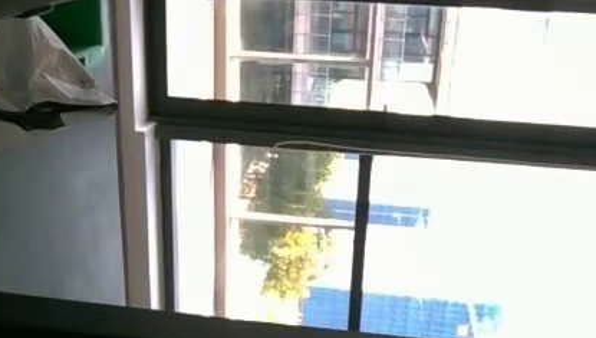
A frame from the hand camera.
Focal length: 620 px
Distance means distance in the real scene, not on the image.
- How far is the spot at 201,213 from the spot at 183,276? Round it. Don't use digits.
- thirty-eight centimetres
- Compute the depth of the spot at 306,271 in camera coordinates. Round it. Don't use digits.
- three hundred twenty-three centimetres
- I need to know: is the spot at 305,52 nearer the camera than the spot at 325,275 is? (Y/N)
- Y
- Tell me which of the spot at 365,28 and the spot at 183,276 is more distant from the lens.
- the spot at 183,276
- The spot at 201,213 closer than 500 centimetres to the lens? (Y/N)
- Y
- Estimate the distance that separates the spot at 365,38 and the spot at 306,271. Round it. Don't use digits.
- one hundred twenty-four centimetres
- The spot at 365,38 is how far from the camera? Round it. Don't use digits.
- two hundred seventy-two centimetres
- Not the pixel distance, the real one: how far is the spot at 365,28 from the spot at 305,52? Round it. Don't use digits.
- twenty-nine centimetres
